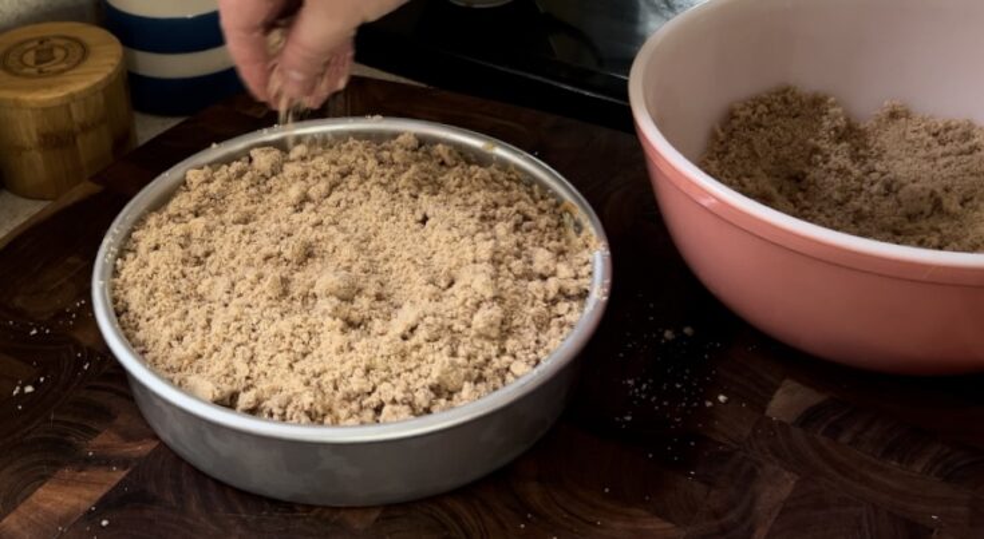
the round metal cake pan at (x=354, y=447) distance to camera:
29.8 inches
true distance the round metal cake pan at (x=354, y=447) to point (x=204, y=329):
4.4 inches
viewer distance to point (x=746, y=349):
34.7 inches
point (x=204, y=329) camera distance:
32.2 inches
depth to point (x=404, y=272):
33.4 inches
